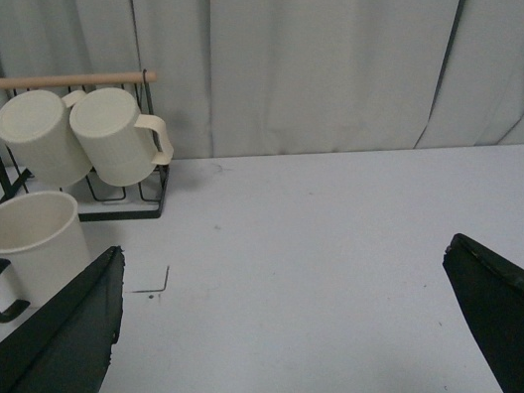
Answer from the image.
**Question:** Does reaching the cup at (x=43, y=261) mean moving the hand left or right?
a: right
b: left
**Answer:** b

**Question:** Along the gripper's forward direction, how far do the fingertips have left to the cup at (x=43, y=261)?
a: 5.1 cm
b: 37.2 cm
c: 19.1 cm
d: 9.9 cm
**Answer:** c

